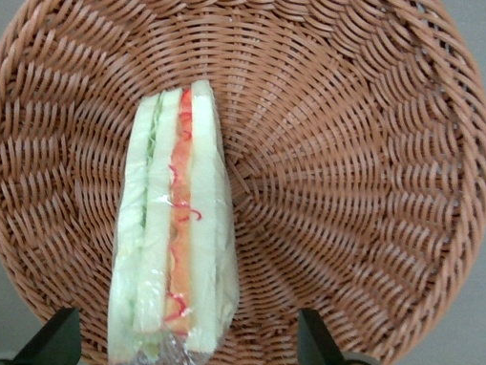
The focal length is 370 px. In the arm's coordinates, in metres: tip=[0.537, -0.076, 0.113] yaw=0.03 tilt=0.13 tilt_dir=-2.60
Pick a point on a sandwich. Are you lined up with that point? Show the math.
Sandwich: at (171, 239)
Spot straight below the gripper: (191, 314)
Error right in the picture ~ -0.011 m
Error up in the picture ~ 0.029 m
Picture right, in the arm's axes = (cos(yaw), sin(yaw)) = (cos(0.03), sin(0.03)) = (1.000, 0.030)
Picture up, in the arm's axes = (-sin(yaw), cos(yaw)) = (-0.030, 1.000)
Move = error right * picture right + error up * picture up = -0.011 * (1.000, 0.030) + 0.029 * (-0.030, 1.000) = (-0.012, 0.029) m
Target = tip + move = (0.537, -0.076) + (-0.012, 0.029) = (0.525, -0.047) m
Length of the move = sqrt((-0.012)**2 + 0.029**2) = 0.031 m
Lined up (within 0.02 m)? 0.031 >= 0.02, so no
